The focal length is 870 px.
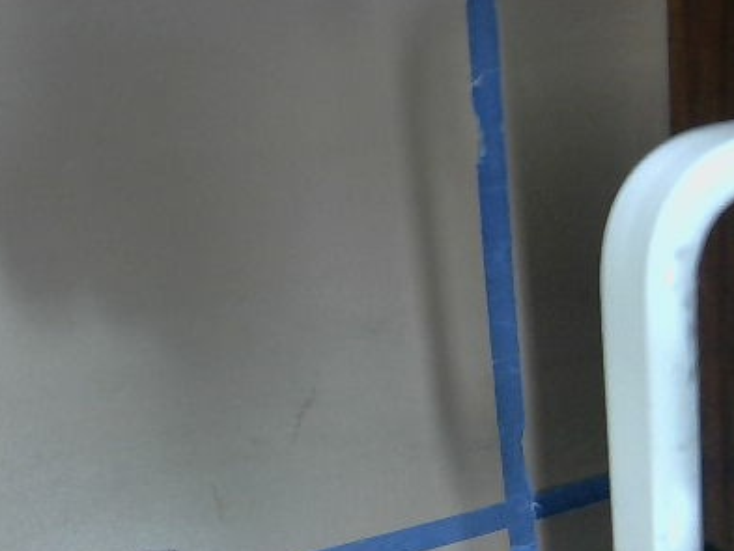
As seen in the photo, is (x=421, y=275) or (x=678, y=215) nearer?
(x=678, y=215)

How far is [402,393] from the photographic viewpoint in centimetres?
27.9

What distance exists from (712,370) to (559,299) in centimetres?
8.9

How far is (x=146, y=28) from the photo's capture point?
235 mm

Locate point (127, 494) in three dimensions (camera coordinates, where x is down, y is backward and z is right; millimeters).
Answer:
(66, -260, -72)

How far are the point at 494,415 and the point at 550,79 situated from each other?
0.111 meters

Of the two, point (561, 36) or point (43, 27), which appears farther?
point (561, 36)

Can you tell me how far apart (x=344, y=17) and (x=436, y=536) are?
0.171 m

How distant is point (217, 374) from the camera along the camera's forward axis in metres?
0.260

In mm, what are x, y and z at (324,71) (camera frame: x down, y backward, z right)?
(-59, -251, -13)

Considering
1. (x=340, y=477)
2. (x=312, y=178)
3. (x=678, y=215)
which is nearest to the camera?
(x=678, y=215)

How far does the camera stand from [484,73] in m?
0.265

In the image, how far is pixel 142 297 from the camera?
24.9cm

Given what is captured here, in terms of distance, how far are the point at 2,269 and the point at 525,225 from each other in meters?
0.158

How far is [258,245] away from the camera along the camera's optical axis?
256 mm

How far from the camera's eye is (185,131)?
24.4 centimetres

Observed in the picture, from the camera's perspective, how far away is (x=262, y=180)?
25.2cm

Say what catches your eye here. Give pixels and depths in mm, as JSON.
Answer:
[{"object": "pale bent metal handle", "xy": [647, 432], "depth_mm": 144}]
